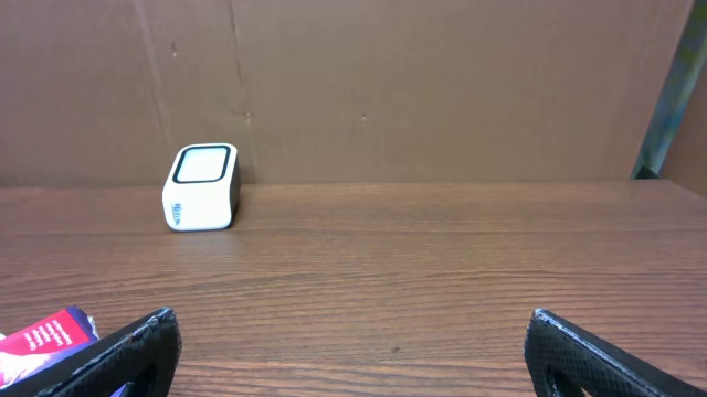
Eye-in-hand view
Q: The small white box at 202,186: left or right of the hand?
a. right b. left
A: b
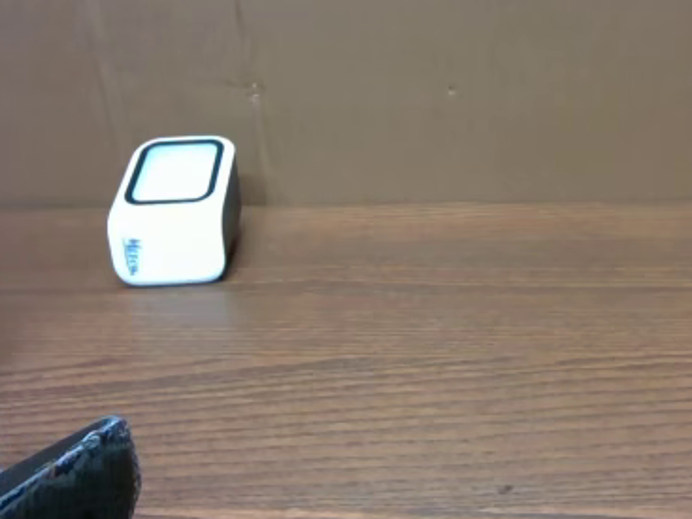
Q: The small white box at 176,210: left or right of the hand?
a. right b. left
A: b
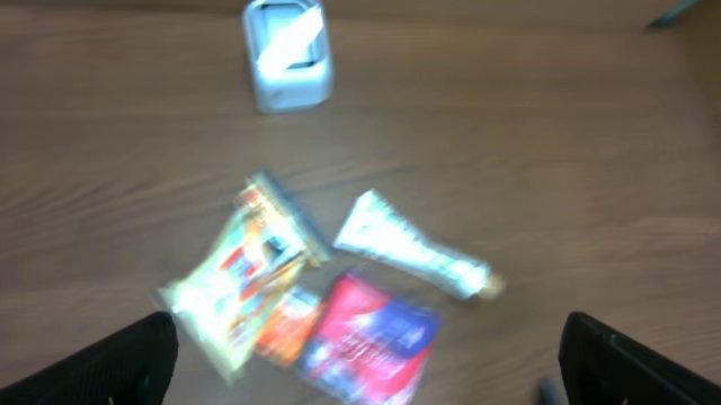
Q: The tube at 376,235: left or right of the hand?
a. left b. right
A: b
